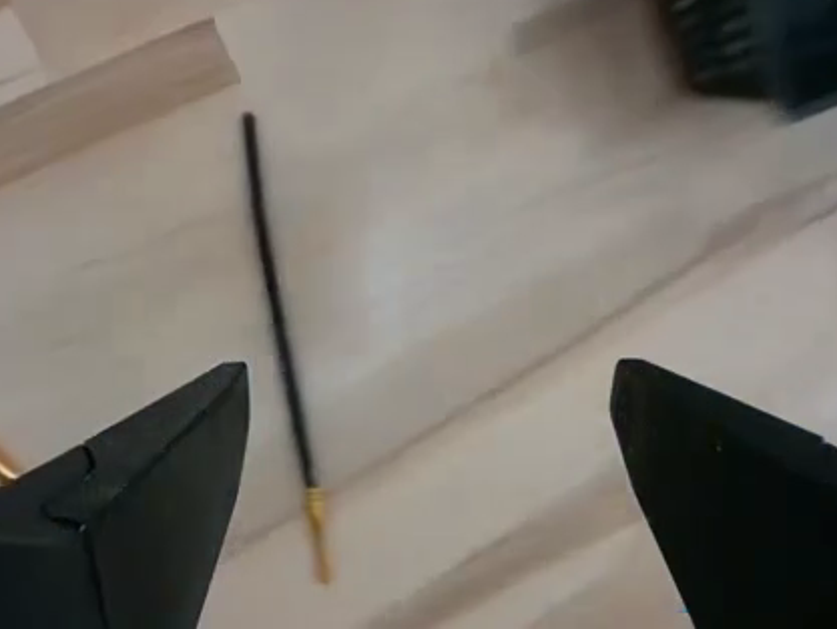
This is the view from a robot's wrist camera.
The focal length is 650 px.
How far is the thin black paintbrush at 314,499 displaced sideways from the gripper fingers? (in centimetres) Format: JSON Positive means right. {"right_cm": -3.2}
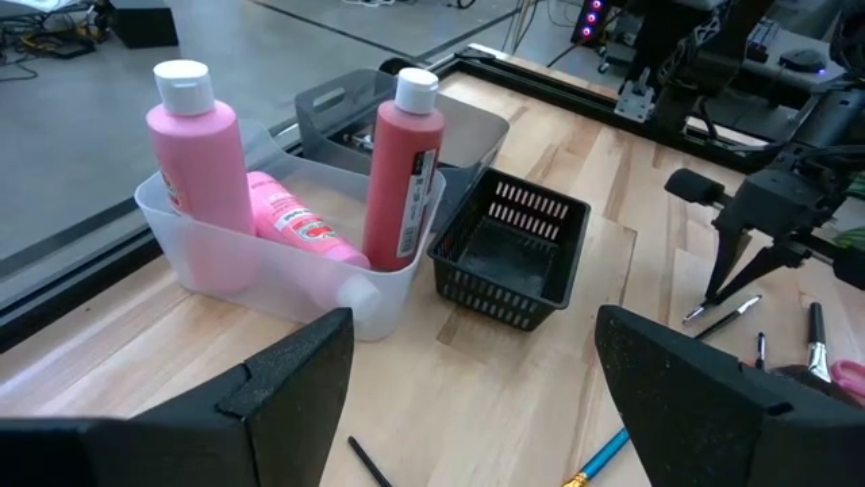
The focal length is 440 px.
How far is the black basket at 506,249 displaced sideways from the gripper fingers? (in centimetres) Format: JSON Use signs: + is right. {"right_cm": 5.7}
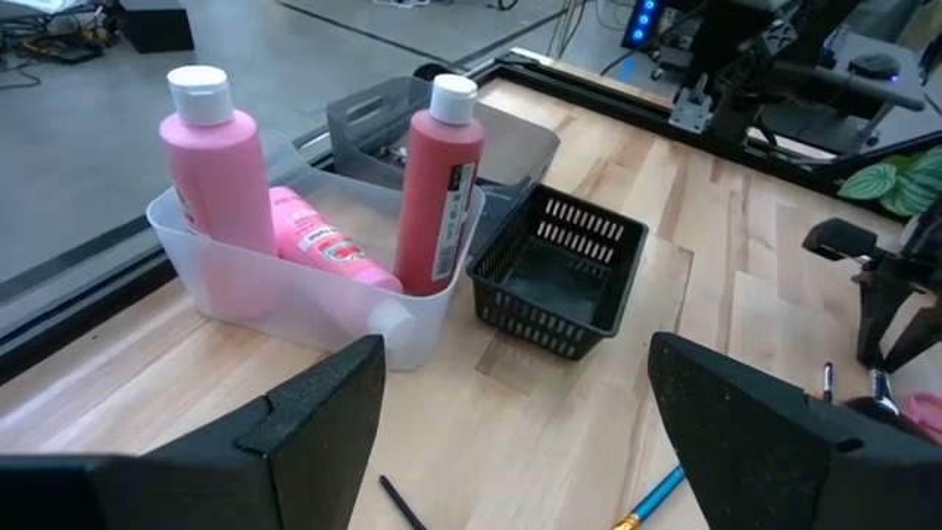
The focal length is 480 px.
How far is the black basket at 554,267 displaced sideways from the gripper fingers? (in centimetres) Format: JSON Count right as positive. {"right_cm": 6.0}
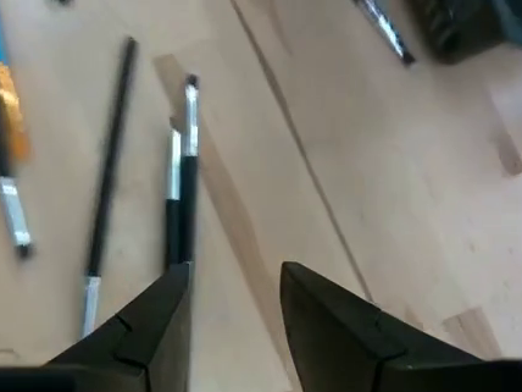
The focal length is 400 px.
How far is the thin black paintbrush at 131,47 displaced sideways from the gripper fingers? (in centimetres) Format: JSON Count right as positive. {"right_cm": -4.5}
